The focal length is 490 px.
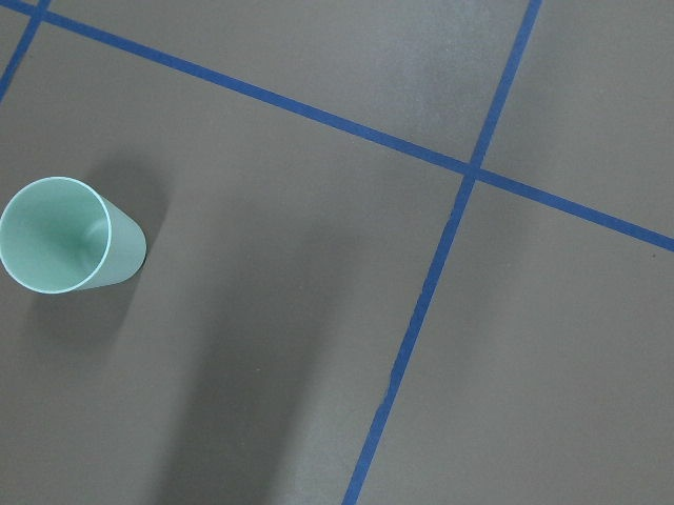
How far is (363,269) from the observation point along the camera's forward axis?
398mm

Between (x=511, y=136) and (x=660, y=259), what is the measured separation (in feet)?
0.52

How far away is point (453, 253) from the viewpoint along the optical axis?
399 millimetres

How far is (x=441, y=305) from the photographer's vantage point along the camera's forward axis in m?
0.39

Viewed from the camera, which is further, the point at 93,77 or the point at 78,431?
the point at 93,77

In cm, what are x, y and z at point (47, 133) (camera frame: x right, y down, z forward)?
(-24.8, -10.1, 41.5)

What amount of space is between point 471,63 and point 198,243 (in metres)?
0.28

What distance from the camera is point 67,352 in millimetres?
393

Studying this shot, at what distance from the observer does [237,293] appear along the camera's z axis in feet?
1.30

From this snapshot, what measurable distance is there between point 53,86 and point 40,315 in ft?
0.65

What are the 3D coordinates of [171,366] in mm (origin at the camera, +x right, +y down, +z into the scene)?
(-134, 94, 391)

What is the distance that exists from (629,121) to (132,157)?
0.42 m

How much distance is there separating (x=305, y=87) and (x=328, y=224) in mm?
120

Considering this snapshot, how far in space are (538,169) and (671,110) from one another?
126mm

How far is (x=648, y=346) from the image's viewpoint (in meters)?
0.39

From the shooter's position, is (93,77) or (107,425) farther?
(93,77)

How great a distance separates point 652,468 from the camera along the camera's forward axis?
37.7cm

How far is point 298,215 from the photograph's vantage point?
404 millimetres

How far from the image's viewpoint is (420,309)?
15.52 inches

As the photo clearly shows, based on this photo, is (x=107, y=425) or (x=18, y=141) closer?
(x=107, y=425)

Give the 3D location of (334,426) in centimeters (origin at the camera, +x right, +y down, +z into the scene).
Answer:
(-0.2, 13.9, 38.4)
